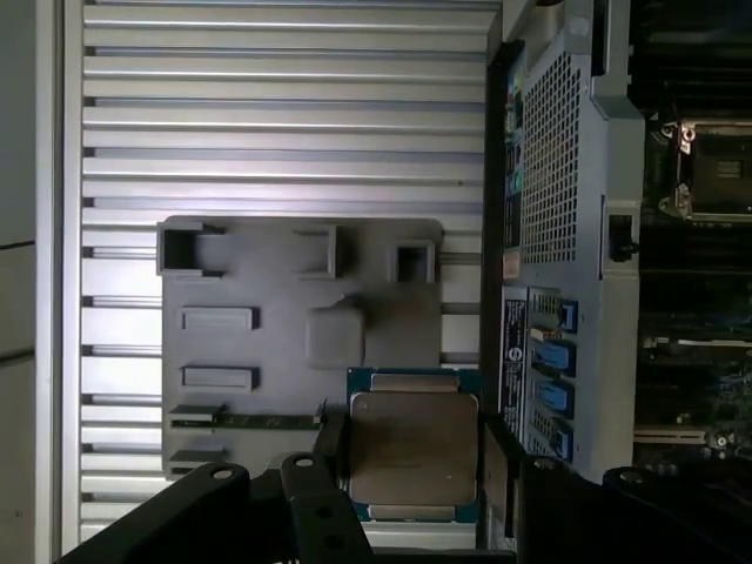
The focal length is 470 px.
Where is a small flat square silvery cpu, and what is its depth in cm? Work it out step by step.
Location: (414, 454)
Edge pixels: (412, 520), (414, 368)
Span in pixels = sqrt((414 - 412)**2 + (520 - 368)**2) = 152 px
Physical span ~ 5.1 cm
Distance = focal length * physical span / span in pixels = 470 * 5.1 / 152 = 15.8 cm
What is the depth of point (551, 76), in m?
0.258
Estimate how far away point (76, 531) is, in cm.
37.4
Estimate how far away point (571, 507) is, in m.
0.101
